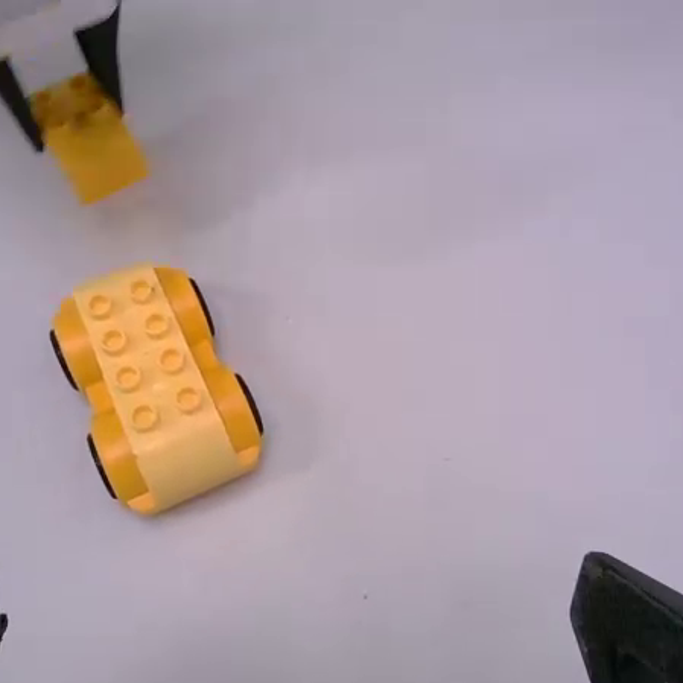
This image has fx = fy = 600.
[request] With y pointing up, when moving the mouse from the yellow block at (88,137) to the dark wheel at (55,343), is the vertical offset negative or positive?
[reply] negative
[request] Bucketing x into two bins where bin 0 is the left half, which does the yellow block at (88,137) fall in, column 1 or column 0?
[reply] column 0
[request] Which side of the frame, left or right, holds the dark wheel at (55,343)?
[reply] left
[request] In a Cartesian frame with y pointing up over the image, would subtracting the y of the dark wheel at (55,343) from the y of the yellow block at (88,137) give a positive or negative number?
[reply] positive
[request] Splitting the image down the middle, would the left piece hold less or more of the yellow block at (88,137) than the right piece?
[reply] more
